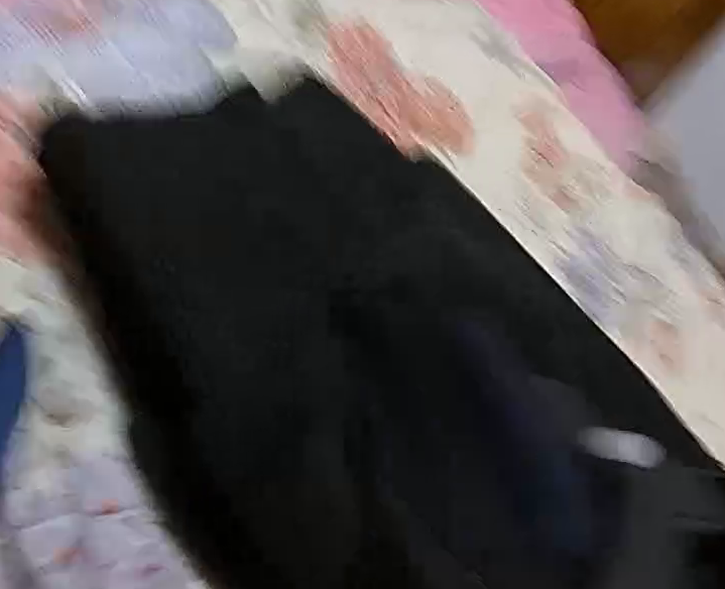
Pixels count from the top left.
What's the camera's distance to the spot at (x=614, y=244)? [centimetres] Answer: Somewhere near 44.7 cm.
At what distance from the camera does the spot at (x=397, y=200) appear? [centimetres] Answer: Approximately 19.1 cm.
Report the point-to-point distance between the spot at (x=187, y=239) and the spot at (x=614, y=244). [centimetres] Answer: About 39.5 cm.
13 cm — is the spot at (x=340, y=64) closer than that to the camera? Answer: No
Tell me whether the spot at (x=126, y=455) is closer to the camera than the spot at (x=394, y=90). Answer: Yes
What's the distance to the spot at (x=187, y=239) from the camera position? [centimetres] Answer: Roughly 12.6 cm.
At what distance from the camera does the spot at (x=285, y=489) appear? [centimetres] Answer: I'd say 11.8 cm.
